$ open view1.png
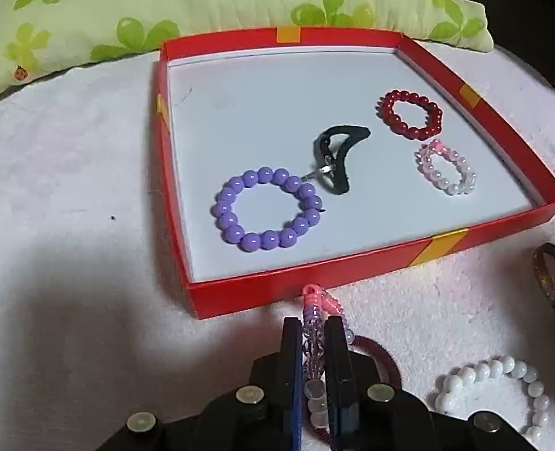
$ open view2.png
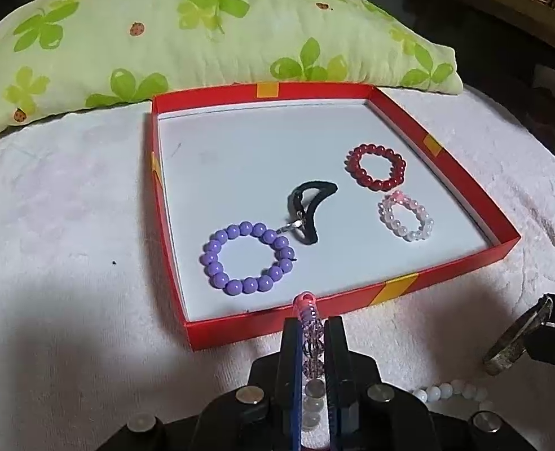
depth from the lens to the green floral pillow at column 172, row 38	35.5 cm
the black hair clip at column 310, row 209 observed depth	25.4 cm
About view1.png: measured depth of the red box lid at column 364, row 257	14.9 cm
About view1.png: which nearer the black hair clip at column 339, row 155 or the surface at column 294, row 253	the surface at column 294, row 253
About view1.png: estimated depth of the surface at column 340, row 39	33.2 cm
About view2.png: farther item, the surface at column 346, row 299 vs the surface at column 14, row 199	the surface at column 14, row 199
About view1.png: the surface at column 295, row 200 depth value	19.6 cm
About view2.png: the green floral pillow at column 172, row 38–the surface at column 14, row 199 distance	25.0 cm
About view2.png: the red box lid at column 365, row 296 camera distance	19.6 cm
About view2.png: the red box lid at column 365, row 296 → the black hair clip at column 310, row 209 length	8.4 cm
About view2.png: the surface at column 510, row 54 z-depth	77.2 cm
